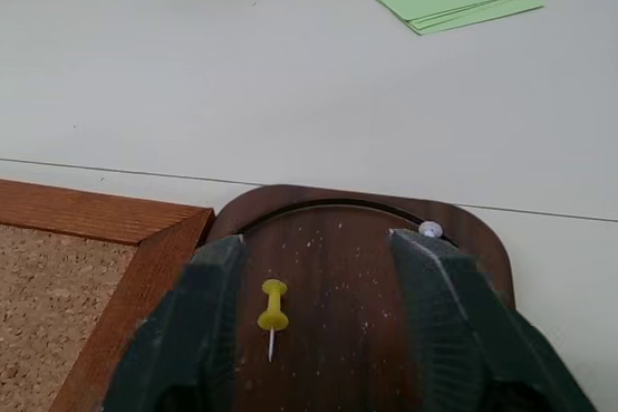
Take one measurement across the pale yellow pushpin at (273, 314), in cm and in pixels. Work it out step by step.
Actual size ≈ 2.0 cm
Edge pixels: (273, 279), (273, 346)
Size in pixels = 346 - 279 = 67 px
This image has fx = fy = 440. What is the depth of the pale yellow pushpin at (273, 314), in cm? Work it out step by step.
Distance = focal length * actual size / size in pixels = 440 * 2.0 / 67 = 13.1 cm
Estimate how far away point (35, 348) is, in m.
0.125
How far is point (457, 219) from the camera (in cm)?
14.5
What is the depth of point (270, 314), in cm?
12.5
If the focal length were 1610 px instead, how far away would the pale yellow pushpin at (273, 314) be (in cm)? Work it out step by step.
Distance = focal length * actual size / size in pixels = 1610 * 2.0 / 67 = 48.1 cm
